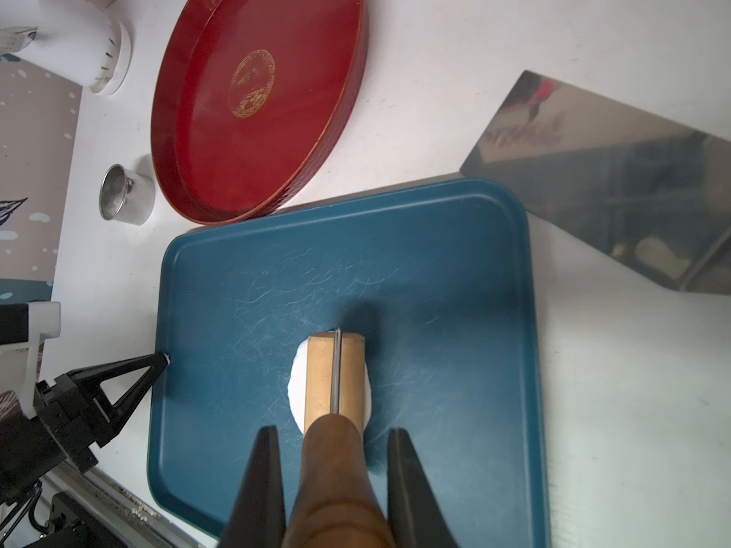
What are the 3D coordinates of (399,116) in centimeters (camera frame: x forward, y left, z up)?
(24.4, -2.7, 11.7)

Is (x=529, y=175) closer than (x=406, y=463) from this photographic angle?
No

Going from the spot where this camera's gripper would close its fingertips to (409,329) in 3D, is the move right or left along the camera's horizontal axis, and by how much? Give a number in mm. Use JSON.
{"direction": "right", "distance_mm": 33}

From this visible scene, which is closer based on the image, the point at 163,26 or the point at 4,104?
the point at 163,26

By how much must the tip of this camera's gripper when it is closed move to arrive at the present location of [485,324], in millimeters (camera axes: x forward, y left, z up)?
(101, -77, 20)

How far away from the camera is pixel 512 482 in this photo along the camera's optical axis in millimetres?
182

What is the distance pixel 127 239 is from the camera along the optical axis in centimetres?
43.0

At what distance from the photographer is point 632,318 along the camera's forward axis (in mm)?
167

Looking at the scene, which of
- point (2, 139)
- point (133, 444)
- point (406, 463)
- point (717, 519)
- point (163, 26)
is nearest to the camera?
point (406, 463)

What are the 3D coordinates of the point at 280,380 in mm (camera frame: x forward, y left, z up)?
(267, 74, -86)

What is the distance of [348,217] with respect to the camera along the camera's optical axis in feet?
0.83

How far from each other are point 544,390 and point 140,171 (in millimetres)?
533

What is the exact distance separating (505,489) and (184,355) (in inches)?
12.67

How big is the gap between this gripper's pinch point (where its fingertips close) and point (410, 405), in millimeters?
127

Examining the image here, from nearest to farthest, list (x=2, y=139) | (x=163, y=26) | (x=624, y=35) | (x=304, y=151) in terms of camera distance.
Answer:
(x=624, y=35) → (x=304, y=151) → (x=163, y=26) → (x=2, y=139)

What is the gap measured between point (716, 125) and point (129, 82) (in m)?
0.67

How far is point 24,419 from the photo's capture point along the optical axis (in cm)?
25.9

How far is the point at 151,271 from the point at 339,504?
0.42 m

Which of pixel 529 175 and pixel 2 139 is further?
pixel 2 139

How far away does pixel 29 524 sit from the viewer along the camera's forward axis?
42.5 centimetres

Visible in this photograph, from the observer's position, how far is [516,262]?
0.630ft

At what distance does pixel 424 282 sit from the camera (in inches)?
8.58

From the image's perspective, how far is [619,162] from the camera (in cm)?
17.6

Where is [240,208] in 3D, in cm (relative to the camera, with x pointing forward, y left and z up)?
(31.6, 13.0, 6.3)

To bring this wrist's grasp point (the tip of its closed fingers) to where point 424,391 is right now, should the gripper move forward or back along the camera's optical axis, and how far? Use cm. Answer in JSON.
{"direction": "forward", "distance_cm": 11.5}

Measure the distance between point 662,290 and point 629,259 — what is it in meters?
0.02

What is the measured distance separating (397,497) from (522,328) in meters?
0.15
